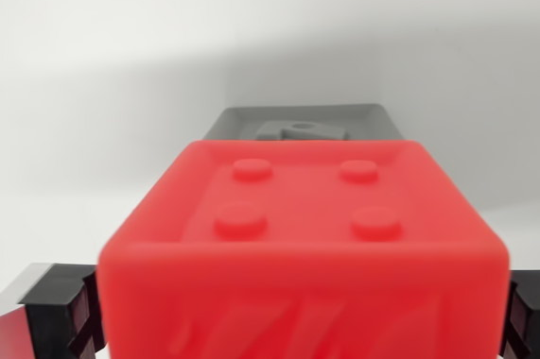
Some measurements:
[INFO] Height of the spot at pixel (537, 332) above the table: 8.4 centimetres
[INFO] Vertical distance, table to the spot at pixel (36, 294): 8.4 centimetres
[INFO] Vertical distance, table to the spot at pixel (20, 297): 8.5 centimetres
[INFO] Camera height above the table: 16.1 centimetres
